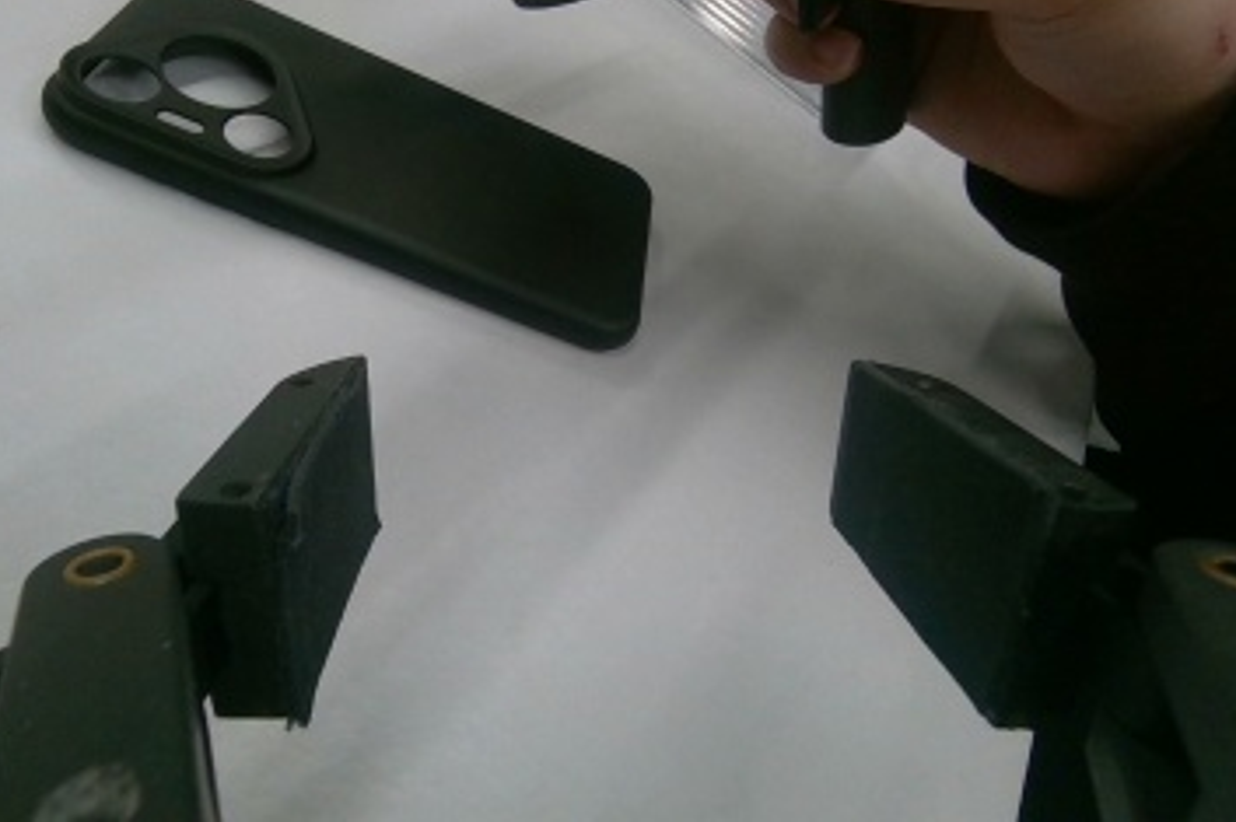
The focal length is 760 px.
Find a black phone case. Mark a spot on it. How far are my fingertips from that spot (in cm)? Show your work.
Where the fingertips would meet: pixel (597, 445), depth ≈ 11.2 cm
Black phone case: pixel (421, 183), depth ≈ 21.3 cm
Forward = object depth - fingertip depth = 21.3 - 11.2 = 10.1 cm
Right of the fingertips ≈ -4.0 cm
Down from the fingertips ≈ -6.8 cm
Total distance = √(forward² + right² + down²) = √(10.1² + (-4.0)² + (-6.8)²) = 12.8 cm
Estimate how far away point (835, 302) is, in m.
0.270
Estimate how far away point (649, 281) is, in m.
0.240
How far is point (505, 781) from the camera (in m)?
0.147
